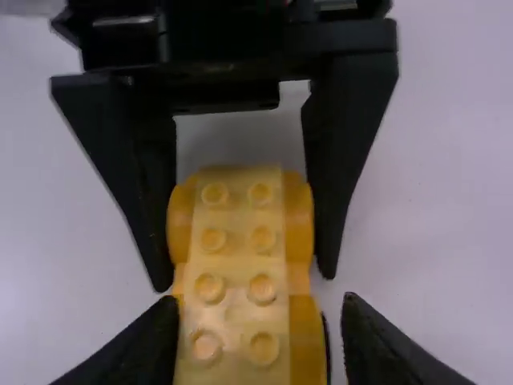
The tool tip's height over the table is 3.9 centimetres.
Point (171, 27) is 8.4 centimetres above the table.
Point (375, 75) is 7.5 centimetres above the table.
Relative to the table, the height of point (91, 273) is 0.0 centimetres.
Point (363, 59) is 7.8 centimetres above the table.
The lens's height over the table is 14.0 centimetres.
